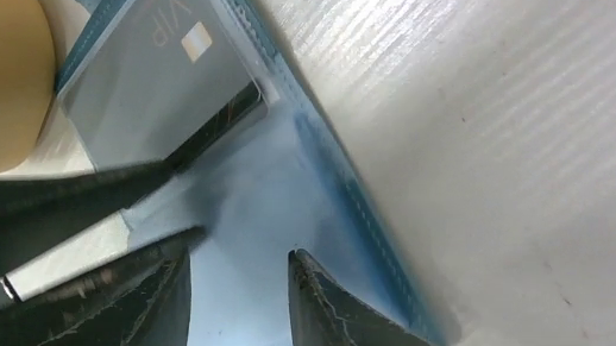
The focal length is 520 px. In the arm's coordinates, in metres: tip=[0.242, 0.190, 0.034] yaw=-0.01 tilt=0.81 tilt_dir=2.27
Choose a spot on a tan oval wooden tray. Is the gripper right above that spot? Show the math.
Tan oval wooden tray: at (4, 44)
Where the gripper would land: (272, 238)
Error right in the image: about -0.107 m
Error up in the image: about 0.059 m
Image right, in the arm's axes = (cos(yaw), sin(yaw)) = (cos(-0.01), sin(-0.01)) = (1.000, -0.010)
Image up, in the arm's axes = (-sin(yaw), cos(yaw)) = (0.010, 1.000)
Move = error right * image right + error up * image up = -0.107 * (1.000, -0.010) + 0.059 * (0.010, 1.000) = (-0.106, 0.060) m
Goal = tip + move = (0.242, 0.190) + (-0.106, 0.060) = (0.136, 0.250) m
Distance to move = sqrt((-0.106)^2 + 0.060^2) = 0.122 m
Lined up (within 0.02 m)? 0.122 >= 0.02, so no
